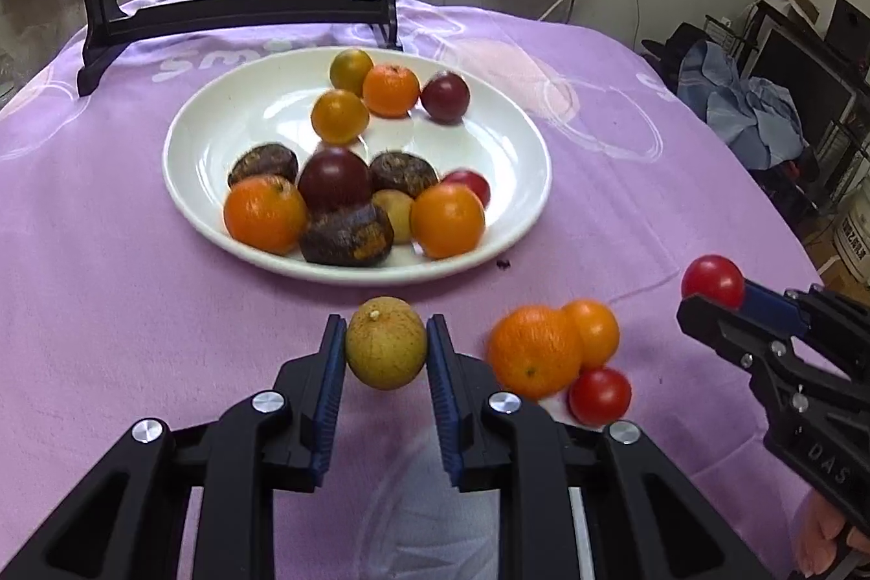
Would pulling the red tomato seen at <714, 278> toward the dark brown fruit seen at <355, 237> mean dragging it to the right in the image? Answer: no
Suppose someone exchanges the positions of the dark brown fruit seen at <355, 237> and the red tomato seen at <714, 278>; where would the dark brown fruit seen at <355, 237> sit relative to the red tomato seen at <714, 278> in the photo, right or left? Answer: right
